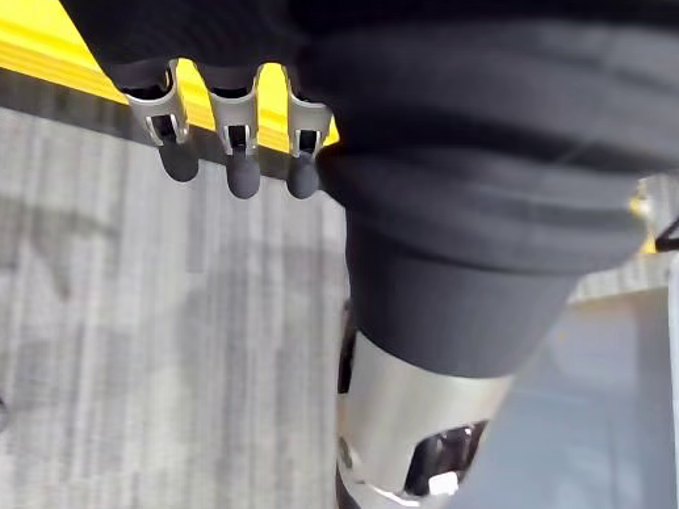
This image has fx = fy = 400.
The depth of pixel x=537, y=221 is 2.5 in.
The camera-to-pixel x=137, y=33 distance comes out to 3.1 in.
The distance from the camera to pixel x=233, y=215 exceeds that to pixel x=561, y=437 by 8.8 in.
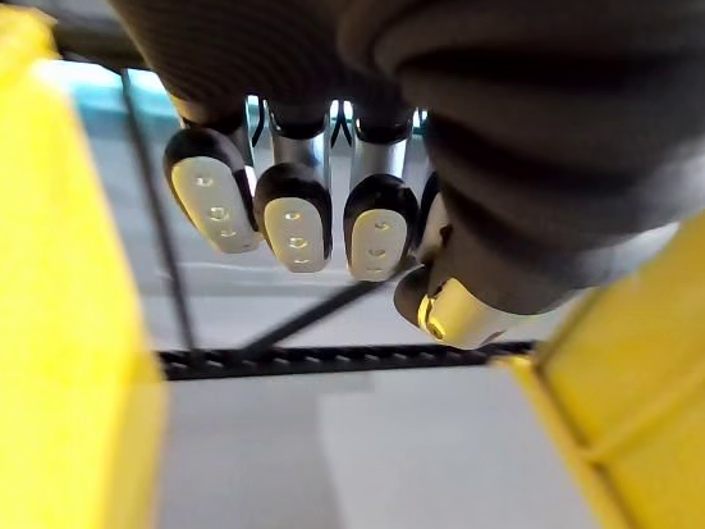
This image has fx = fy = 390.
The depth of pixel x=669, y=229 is 2.5 in.
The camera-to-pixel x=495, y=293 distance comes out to 2.9 in.
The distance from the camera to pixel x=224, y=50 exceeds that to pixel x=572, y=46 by 1.2 in.
